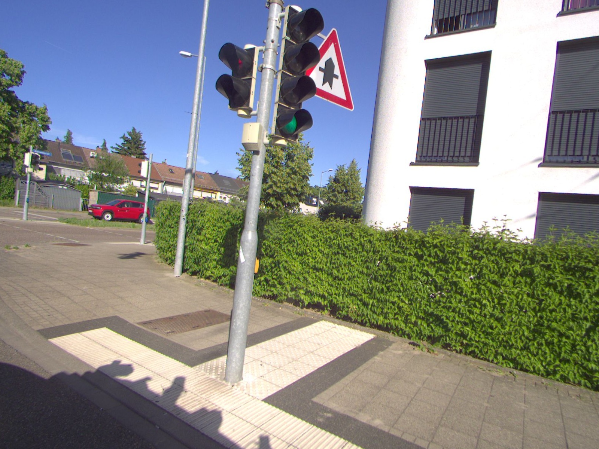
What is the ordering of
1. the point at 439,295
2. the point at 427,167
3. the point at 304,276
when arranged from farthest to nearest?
the point at 427,167 > the point at 304,276 > the point at 439,295

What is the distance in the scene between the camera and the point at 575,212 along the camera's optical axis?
6813 mm

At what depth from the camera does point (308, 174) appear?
70.8 feet

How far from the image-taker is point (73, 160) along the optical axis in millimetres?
50821

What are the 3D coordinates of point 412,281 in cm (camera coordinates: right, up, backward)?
(156, -75, -501)

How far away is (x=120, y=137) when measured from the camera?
76.7 metres

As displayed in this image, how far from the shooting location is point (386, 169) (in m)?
8.90

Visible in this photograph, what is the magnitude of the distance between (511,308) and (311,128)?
315 cm

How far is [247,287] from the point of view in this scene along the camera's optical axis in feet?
22.2

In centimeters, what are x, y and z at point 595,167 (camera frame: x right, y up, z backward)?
(543, 101, -655)

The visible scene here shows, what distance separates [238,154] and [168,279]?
1503cm

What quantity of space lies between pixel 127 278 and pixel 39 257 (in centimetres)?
280

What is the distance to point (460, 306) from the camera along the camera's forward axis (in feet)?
15.0

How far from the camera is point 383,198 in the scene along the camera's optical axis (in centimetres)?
888

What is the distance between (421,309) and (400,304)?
0.30 m

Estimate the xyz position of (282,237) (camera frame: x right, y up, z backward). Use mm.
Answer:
(-279, -218, -6179)

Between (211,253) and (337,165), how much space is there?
81.4 feet

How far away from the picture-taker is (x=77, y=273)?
22.3 ft

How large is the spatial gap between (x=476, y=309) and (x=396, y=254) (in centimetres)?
123

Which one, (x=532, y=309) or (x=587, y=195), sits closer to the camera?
(x=532, y=309)

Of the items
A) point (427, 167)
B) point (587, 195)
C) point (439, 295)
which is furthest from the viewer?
point (427, 167)

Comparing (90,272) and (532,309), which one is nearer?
(532,309)

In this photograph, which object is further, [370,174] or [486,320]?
[370,174]
